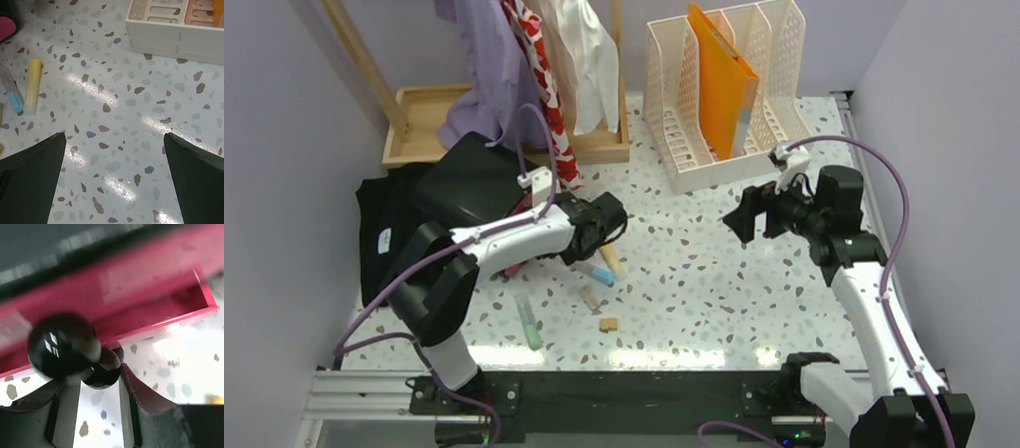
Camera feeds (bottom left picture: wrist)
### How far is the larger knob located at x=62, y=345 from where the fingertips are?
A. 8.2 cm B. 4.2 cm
A

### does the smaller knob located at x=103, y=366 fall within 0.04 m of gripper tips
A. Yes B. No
A

